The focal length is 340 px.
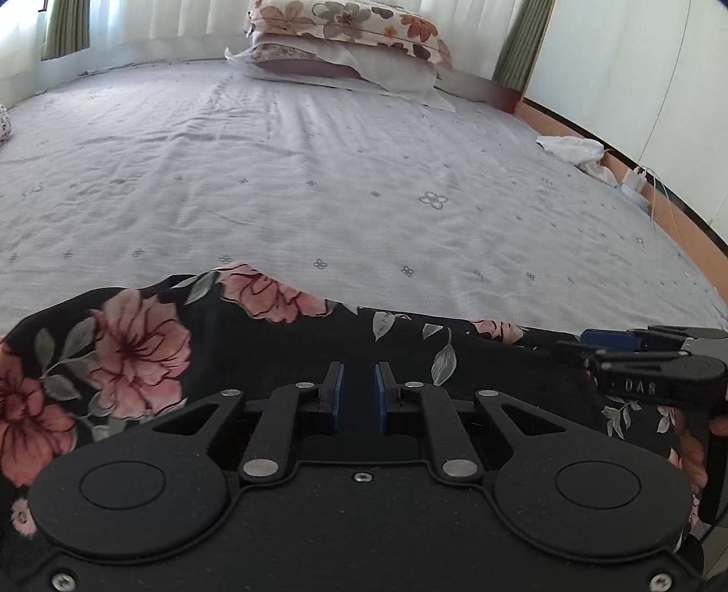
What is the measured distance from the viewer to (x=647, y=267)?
520 millimetres

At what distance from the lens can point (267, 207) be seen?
14.11 inches

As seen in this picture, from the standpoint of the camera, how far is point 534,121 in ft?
4.536

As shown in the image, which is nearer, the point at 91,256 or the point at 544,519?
the point at 544,519

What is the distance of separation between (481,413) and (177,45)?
67.81 inches

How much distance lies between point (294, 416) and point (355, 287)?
21.7 centimetres

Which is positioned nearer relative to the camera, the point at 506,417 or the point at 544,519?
the point at 544,519

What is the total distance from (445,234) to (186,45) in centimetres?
151.3

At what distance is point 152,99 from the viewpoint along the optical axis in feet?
2.116

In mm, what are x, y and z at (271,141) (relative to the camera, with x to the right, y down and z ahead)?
(-151, -239, 510)

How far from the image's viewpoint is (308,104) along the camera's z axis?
2.449 ft

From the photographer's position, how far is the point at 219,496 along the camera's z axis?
0.048 meters

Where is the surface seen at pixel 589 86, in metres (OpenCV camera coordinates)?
(0.974, -0.858, 1.024)

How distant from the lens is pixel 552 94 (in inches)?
49.03

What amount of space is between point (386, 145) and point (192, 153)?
35.3 cm

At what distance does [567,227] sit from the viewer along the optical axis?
54.6 centimetres

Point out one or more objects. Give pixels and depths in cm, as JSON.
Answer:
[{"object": "white cloth", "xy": [575, 147], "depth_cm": 98.8}, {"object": "pale grey bed sheet", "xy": [317, 181], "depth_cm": 42.9}]

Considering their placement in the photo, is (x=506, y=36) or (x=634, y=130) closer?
(x=634, y=130)
